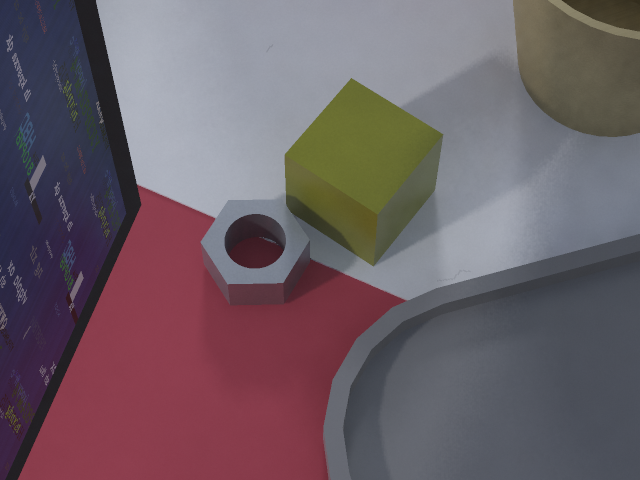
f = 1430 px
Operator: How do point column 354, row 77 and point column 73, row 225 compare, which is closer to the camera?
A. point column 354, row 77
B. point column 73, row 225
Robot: B. point column 73, row 225
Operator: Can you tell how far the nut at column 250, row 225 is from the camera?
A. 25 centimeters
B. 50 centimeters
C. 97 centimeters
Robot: B. 50 centimeters
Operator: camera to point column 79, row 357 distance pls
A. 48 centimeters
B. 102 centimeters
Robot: A. 48 centimeters
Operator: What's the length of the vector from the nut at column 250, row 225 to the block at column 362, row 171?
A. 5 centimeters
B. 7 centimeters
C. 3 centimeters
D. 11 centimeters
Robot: A. 5 centimeters
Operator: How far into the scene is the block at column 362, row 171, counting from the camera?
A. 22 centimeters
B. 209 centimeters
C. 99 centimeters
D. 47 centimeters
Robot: D. 47 centimeters
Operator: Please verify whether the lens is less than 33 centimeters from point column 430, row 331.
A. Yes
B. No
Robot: B. No
